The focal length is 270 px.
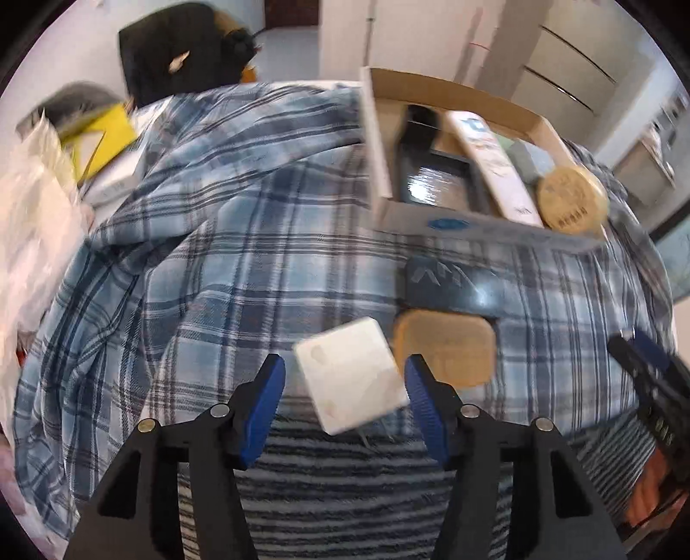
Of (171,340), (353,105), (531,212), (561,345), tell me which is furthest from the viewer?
(353,105)

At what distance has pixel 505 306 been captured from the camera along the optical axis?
0.546 feet

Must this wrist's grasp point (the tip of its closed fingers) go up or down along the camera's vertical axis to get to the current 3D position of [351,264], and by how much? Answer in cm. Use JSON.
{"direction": "up", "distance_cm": 5.2}

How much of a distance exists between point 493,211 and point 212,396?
242mm

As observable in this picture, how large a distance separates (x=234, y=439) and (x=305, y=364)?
6.3 cm

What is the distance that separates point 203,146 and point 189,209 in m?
0.075

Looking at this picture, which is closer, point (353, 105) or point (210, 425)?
point (210, 425)

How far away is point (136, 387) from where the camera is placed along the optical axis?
0.397ft

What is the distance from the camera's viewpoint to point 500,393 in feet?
0.467

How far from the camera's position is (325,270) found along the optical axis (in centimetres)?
16.7

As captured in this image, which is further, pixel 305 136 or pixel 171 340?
pixel 305 136

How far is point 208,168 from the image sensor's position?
0.168m

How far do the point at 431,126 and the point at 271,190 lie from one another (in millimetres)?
134

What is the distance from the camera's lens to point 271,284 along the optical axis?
0.528 ft

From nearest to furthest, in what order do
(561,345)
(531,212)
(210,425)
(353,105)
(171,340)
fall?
(210,425), (171,340), (561,345), (531,212), (353,105)

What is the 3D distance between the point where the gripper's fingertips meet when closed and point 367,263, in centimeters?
6.7

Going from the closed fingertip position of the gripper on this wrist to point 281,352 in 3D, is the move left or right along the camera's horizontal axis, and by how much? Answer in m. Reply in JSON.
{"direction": "left", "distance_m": 0.036}

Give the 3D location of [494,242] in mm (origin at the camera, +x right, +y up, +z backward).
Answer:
(119, 38, -185)

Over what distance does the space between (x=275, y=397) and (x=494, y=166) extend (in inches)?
9.37

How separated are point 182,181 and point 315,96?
0.151m

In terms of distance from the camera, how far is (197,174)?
0.164 m

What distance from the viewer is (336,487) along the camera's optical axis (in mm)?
102

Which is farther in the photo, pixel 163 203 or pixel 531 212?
pixel 531 212

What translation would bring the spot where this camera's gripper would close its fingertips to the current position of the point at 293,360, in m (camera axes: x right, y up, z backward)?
(-0.029, -0.005, -0.014)

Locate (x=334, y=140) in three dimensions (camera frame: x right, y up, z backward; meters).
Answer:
(-0.009, 0.131, -0.204)

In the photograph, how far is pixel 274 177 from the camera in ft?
0.566

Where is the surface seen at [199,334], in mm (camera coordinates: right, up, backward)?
(-85, -25, -136)
